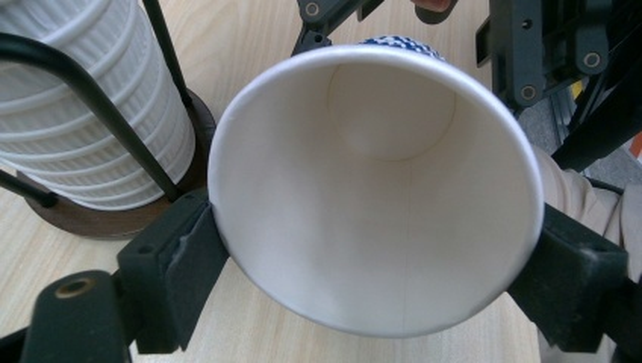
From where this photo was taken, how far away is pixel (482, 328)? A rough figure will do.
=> Somewhere near 8 inches.
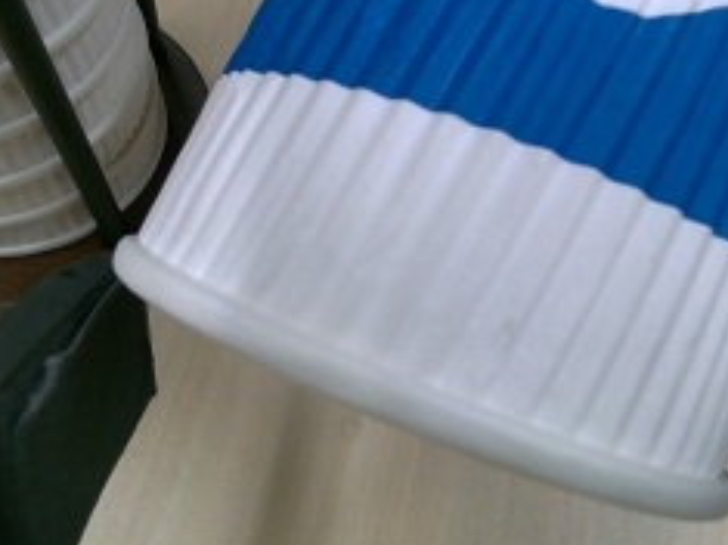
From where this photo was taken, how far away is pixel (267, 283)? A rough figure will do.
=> Somewhere near 2 inches.
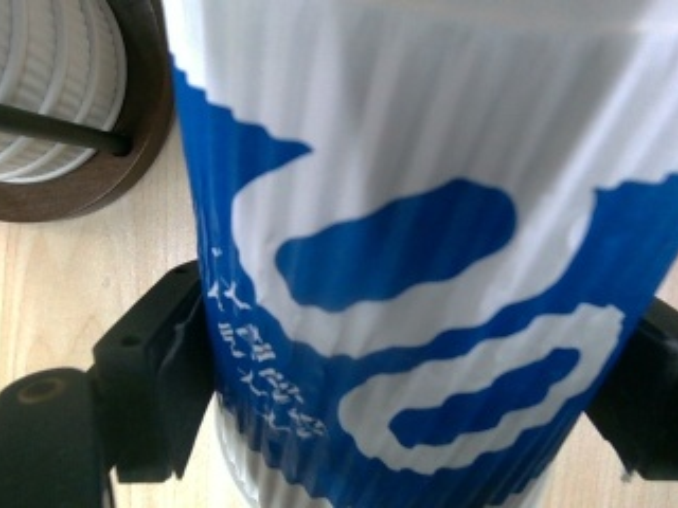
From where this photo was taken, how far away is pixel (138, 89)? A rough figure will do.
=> Somewhere near 6 inches.
